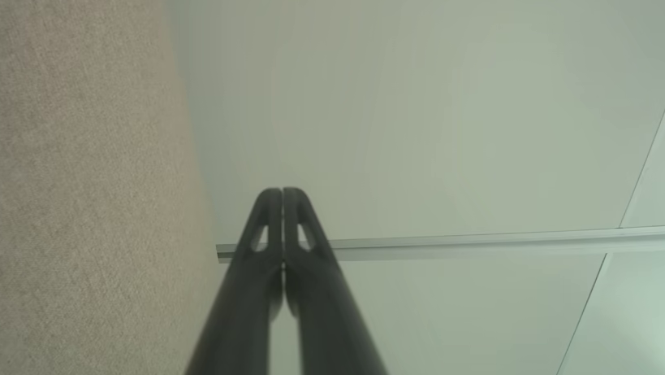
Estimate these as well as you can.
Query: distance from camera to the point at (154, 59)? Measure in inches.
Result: The point at (154, 59) sits about 12.4 inches away.
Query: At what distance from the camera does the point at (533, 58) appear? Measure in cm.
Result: 65.0 centimeters or so.
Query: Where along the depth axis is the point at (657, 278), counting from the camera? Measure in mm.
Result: Maybe 909 millimeters.
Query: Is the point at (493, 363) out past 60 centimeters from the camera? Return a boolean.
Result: True
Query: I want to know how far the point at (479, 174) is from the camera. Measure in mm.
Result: Close to 773 millimeters.
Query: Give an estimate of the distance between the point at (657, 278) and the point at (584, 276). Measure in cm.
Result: It's about 14.9 centimeters.
